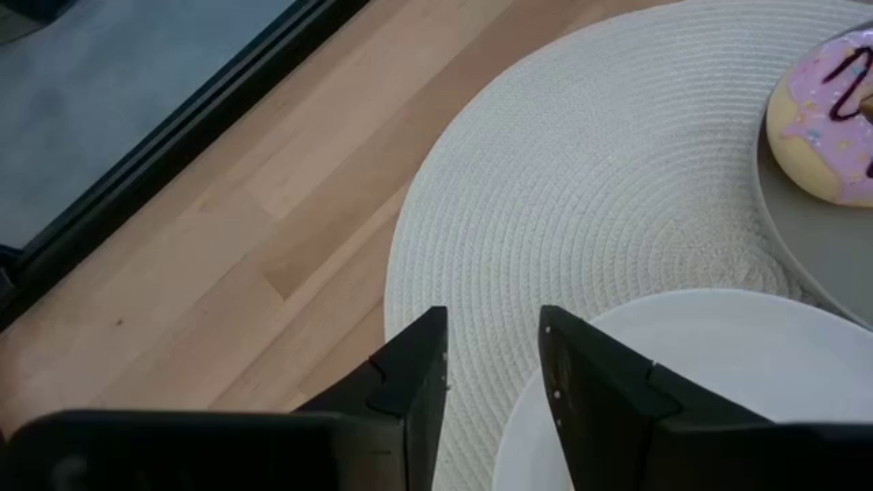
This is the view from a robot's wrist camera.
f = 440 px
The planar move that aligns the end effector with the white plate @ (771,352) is 14.0 centimetres to the right and 5.6 centimetres down.
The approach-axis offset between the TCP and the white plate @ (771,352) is 7.5 centimetres.
